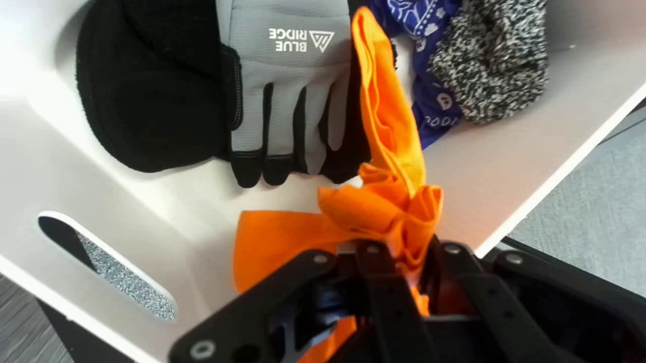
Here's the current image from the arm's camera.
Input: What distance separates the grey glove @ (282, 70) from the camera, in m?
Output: 0.273 meters
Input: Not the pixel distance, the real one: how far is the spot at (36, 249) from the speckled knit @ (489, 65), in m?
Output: 0.329 meters
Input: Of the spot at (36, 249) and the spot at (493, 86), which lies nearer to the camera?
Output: the spot at (36, 249)
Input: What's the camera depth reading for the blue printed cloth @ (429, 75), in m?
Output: 0.320 meters
